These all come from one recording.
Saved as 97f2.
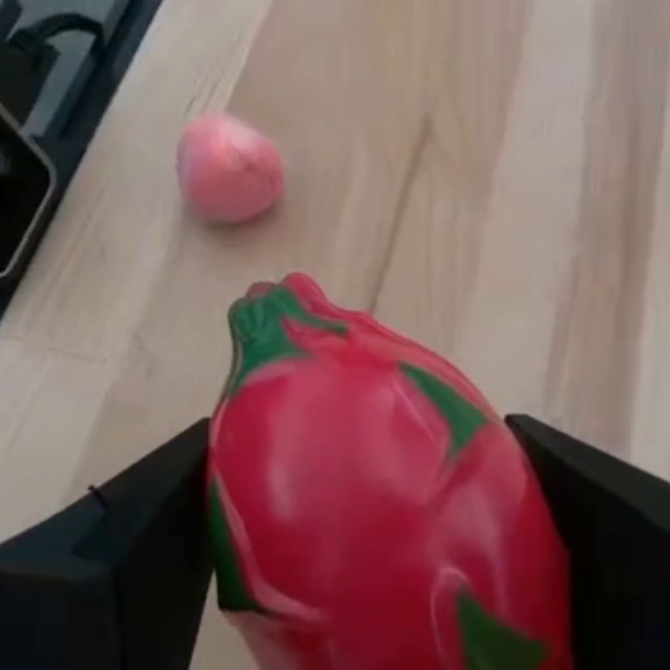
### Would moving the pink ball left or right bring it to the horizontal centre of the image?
Right.

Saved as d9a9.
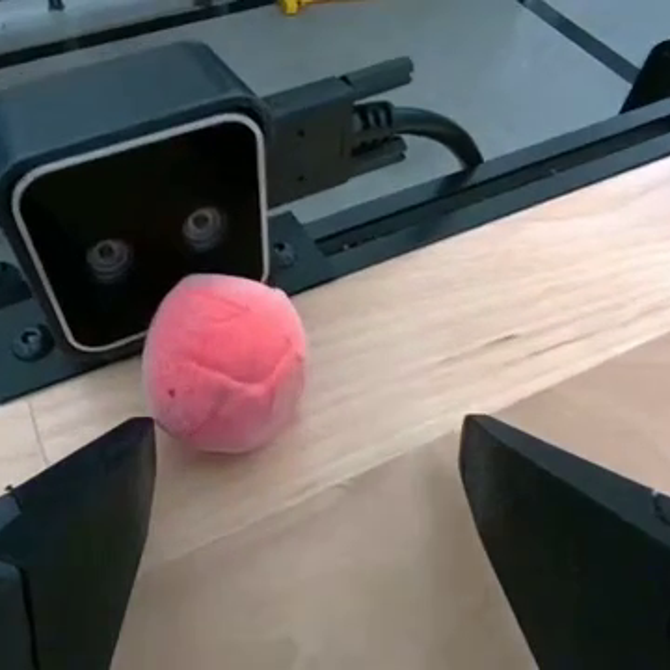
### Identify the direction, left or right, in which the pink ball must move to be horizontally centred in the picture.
Right.

